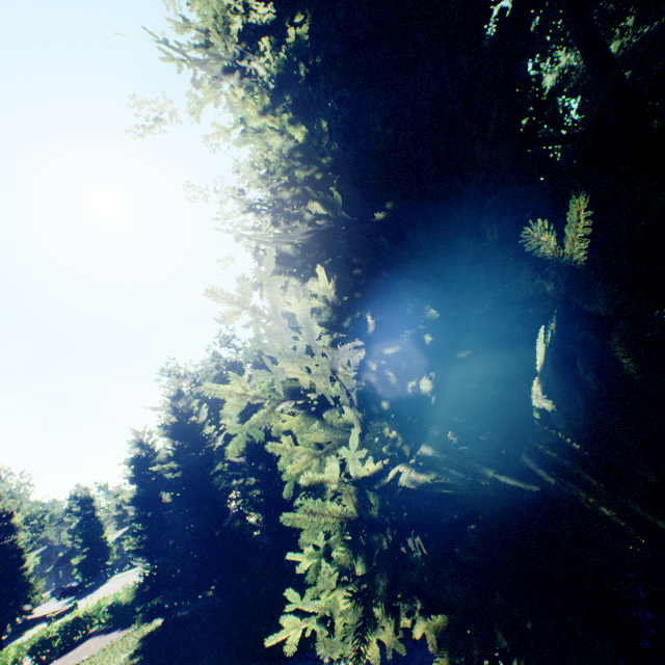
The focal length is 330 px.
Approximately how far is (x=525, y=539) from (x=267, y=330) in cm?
410

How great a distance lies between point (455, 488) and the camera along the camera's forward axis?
445 cm

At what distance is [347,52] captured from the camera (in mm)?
6613

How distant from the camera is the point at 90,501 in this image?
61750 mm

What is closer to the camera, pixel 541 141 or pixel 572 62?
pixel 541 141

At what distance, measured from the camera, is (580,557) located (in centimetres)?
324

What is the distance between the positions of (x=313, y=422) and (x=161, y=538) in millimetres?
21597

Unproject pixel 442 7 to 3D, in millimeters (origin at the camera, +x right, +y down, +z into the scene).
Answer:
(1679, -4974, 5094)

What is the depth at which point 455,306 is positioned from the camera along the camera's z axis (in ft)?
15.2

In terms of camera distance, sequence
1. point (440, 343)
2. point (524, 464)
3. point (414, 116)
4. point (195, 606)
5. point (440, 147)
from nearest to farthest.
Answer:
point (524, 464) → point (440, 343) → point (414, 116) → point (440, 147) → point (195, 606)

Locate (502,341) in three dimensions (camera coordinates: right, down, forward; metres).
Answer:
(1.91, 0.10, 3.74)

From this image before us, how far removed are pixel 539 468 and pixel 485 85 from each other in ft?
19.8

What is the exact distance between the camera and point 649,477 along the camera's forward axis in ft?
8.41

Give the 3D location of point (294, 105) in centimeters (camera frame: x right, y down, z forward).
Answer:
(-75, -450, 659)

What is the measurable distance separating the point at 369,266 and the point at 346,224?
1.08 m

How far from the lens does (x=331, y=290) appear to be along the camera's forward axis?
518 cm

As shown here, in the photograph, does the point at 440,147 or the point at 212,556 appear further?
the point at 212,556

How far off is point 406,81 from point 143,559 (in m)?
28.2

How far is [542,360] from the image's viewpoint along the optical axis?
2443 mm

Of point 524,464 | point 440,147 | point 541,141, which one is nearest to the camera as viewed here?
point 524,464

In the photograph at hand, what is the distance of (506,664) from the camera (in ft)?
15.6

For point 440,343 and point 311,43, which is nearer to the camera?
point 440,343

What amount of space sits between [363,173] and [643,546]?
746 cm
